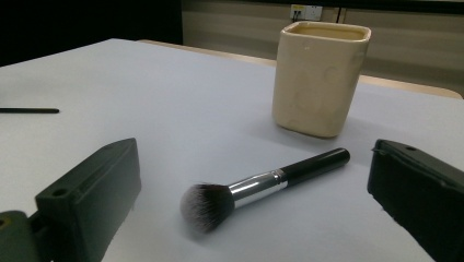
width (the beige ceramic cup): 3.0 inches.
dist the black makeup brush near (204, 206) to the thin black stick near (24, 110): 12.3 inches.
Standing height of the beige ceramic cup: 4.3 inches.
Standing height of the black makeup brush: 1.0 inches.
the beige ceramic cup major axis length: 5.1 inches.
